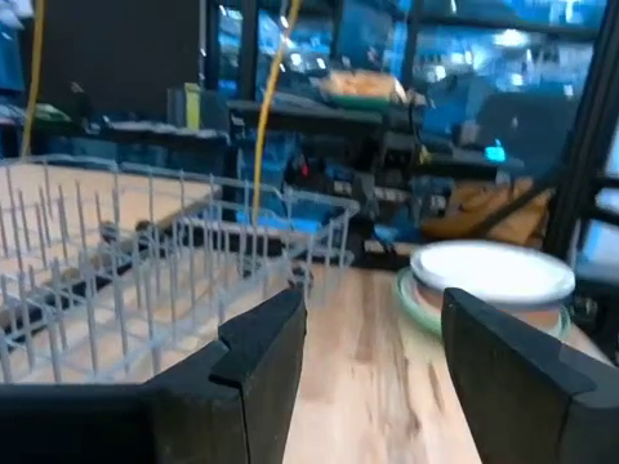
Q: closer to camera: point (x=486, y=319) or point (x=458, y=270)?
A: point (x=486, y=319)
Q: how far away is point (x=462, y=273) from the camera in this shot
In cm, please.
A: 59.4
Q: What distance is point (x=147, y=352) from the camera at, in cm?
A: 47.6
